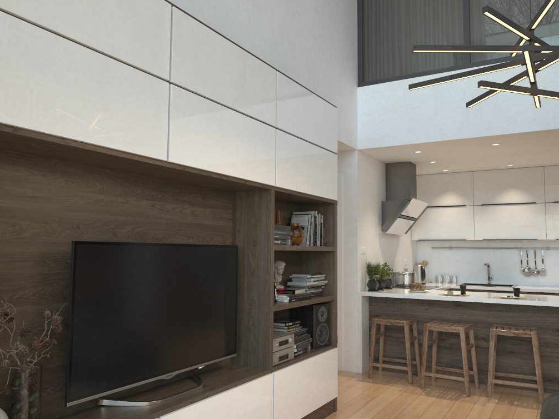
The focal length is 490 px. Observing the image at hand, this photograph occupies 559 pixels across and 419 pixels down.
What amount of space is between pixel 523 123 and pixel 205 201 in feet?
10.5

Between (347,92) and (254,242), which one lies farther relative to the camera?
(347,92)

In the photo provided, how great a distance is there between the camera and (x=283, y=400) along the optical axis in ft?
10.5

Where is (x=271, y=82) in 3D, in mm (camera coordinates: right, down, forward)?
(-49, -829, 3221)

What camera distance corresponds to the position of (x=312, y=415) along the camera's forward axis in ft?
11.8

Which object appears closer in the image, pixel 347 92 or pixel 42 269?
pixel 42 269

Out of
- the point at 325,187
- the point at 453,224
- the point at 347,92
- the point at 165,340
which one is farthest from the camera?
the point at 453,224

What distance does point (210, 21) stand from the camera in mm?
3241

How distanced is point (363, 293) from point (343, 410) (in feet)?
5.02

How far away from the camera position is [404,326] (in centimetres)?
524

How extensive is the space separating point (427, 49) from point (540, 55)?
500 millimetres

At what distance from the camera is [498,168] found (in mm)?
6560

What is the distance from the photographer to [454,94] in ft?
16.2

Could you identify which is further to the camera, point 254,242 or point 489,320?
point 489,320

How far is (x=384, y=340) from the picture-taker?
5283mm

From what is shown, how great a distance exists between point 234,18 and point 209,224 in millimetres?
1485

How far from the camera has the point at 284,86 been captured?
133 inches

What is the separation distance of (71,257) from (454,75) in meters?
2.01

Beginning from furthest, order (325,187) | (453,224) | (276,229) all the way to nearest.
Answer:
(453,224), (325,187), (276,229)

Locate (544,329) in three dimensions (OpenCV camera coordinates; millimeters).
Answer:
(2459, 1117, 4579)

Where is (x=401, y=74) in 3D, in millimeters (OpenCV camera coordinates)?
(1307, -1450, 5288)

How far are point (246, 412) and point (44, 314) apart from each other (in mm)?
1364

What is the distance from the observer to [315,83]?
4.59 metres
